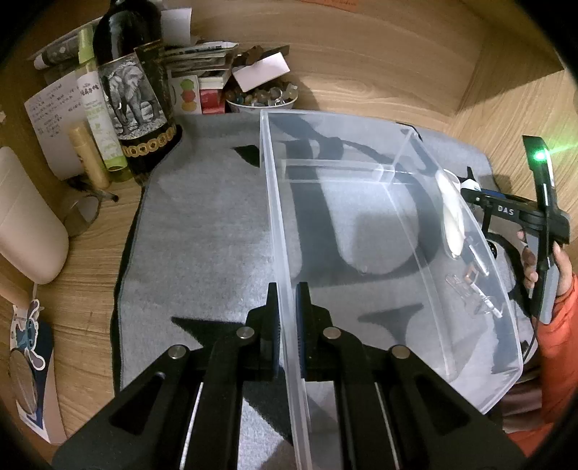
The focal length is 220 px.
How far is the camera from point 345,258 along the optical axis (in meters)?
0.187

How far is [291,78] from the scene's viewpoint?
0.312m

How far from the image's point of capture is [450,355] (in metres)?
0.139

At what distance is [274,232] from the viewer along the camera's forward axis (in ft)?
0.365

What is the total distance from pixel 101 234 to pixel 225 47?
0.837 feet

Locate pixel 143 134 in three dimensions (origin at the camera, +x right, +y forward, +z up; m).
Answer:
(-0.141, 0.166, 0.097)

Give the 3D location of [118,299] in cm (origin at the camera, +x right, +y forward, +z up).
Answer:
(-14.6, 14.3, -5.5)

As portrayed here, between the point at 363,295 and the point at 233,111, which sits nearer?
the point at 363,295

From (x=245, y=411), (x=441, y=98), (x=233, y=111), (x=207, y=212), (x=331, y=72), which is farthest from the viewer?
(x=441, y=98)

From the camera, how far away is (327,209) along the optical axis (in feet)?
0.706

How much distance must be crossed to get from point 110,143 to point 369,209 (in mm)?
306

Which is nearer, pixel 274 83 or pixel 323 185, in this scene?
pixel 323 185

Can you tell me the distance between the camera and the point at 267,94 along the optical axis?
10.16 inches

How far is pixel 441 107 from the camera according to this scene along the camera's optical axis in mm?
362

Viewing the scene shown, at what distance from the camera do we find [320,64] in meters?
0.294

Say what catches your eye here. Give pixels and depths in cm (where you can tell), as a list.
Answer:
- elephant label (133, 97): 13.1 cm
- grey mat (202, 231): 18.8 cm
- clear plastic bin (397, 152)
- green-white tube (97, 108)

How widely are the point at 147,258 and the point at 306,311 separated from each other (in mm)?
153

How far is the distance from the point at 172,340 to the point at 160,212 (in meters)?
0.124
